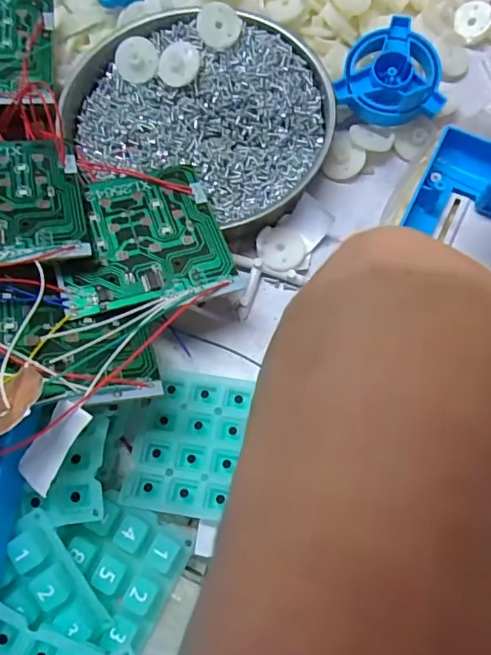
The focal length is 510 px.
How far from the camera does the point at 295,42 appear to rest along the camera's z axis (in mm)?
266

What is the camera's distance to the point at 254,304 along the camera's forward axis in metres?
0.244

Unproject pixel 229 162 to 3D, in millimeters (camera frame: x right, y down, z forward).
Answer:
(-8, -86, 266)

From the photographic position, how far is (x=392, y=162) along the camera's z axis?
0.267m

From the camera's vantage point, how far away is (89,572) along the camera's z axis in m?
0.189

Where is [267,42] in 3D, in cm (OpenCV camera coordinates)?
(1.2, -14.9, 26.7)

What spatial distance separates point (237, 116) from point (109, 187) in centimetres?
8.3

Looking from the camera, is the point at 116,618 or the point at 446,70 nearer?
the point at 116,618

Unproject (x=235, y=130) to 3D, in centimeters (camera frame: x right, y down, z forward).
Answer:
(-0.5, -10.5, 27.1)

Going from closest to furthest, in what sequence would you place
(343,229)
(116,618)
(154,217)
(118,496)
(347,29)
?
(116,618), (118,496), (154,217), (343,229), (347,29)

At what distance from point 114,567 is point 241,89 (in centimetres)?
23.3

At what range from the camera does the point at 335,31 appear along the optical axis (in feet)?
0.918

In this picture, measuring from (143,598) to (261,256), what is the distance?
151 millimetres

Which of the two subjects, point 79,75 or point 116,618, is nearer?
point 116,618

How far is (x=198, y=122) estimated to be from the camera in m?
0.271

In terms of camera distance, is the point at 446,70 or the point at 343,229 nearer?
the point at 343,229

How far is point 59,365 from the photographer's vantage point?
0.187 meters

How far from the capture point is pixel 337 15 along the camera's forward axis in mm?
277

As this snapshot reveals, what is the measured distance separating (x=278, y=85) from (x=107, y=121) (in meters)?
0.092

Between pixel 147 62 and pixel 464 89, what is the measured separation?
17.2 cm

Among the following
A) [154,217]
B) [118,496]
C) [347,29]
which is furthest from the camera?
[347,29]

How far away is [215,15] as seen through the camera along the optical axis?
0.269 metres

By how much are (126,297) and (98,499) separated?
78 mm
